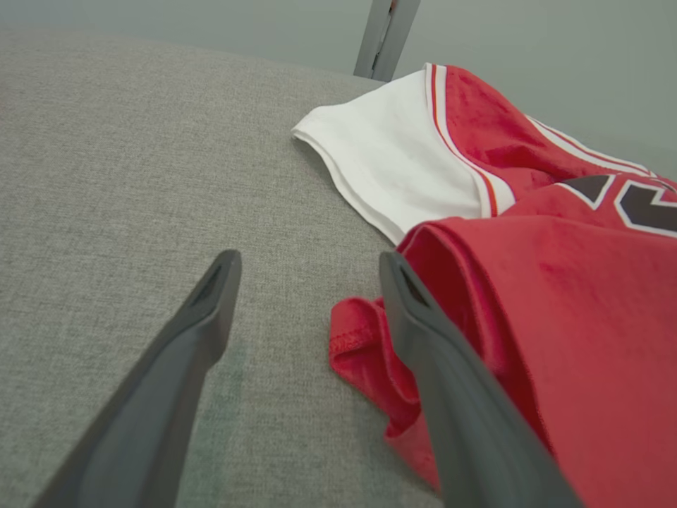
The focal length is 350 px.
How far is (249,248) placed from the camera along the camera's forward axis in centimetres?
15.8

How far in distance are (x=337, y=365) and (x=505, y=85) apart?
0.734m

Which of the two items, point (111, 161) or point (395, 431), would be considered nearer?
point (395, 431)

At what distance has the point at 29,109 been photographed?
7.16 inches

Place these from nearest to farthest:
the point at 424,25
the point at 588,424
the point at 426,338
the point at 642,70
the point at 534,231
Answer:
the point at 426,338
the point at 588,424
the point at 534,231
the point at 424,25
the point at 642,70

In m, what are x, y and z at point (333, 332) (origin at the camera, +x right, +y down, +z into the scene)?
(-0.002, 0.030, 0.133)

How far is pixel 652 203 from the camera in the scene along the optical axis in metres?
0.180

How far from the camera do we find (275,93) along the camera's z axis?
0.867 ft

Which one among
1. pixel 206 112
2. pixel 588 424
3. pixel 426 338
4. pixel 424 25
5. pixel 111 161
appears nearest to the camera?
pixel 426 338

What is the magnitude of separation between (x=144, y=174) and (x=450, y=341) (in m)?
0.169

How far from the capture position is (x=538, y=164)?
248 millimetres

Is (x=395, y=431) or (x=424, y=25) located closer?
(x=395, y=431)

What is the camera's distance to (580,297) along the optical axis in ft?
0.456

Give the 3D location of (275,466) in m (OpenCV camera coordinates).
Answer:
(-0.021, 0.070, 0.112)

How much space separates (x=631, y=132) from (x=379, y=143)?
87.6cm

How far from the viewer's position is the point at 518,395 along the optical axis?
4.01 inches

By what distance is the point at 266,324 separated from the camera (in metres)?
0.138

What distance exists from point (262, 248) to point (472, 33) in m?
0.643

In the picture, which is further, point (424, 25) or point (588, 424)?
point (424, 25)

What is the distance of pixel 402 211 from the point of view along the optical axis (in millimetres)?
192

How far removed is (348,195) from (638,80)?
842mm

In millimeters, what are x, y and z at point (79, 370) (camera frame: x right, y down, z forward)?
(-90, 41, 109)

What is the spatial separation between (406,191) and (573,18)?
0.662 meters
